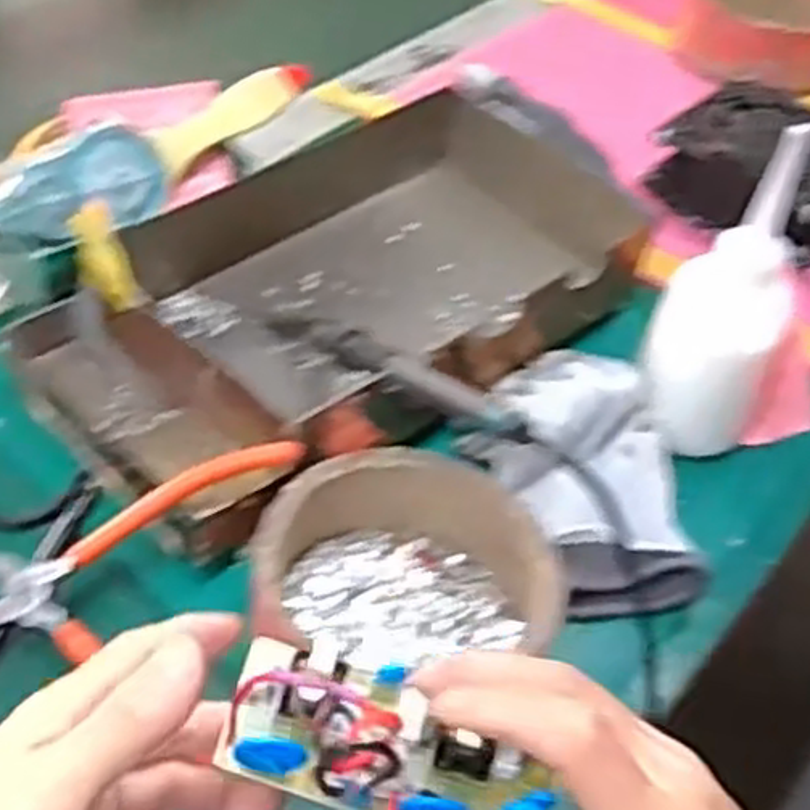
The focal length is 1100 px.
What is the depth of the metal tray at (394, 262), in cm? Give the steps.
Edge pixels: (81, 463), (569, 154)
True span: about 31.7 cm
Span in the image = sqrt((569 - 81)^2 + (463 - 154)^2) = 578 px
Distance from the camera = focal length * true span / span in the image = 1100 * 31.7 / 578 = 60.3 cm
